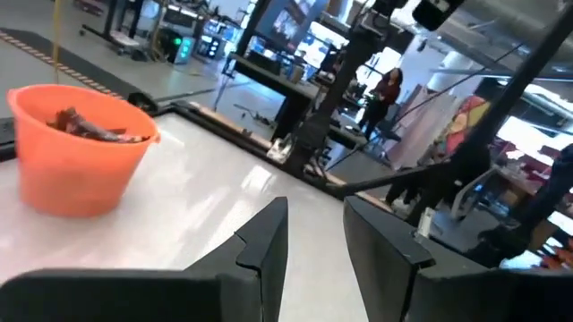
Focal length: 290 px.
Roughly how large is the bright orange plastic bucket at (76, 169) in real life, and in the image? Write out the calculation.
Real span ≈ 17.1 cm
Edge pixels: (83, 88), (83, 216)
Span in the image = 216 − 88 = 128 px
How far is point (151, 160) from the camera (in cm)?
56.2
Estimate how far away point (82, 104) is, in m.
0.39
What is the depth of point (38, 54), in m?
2.58
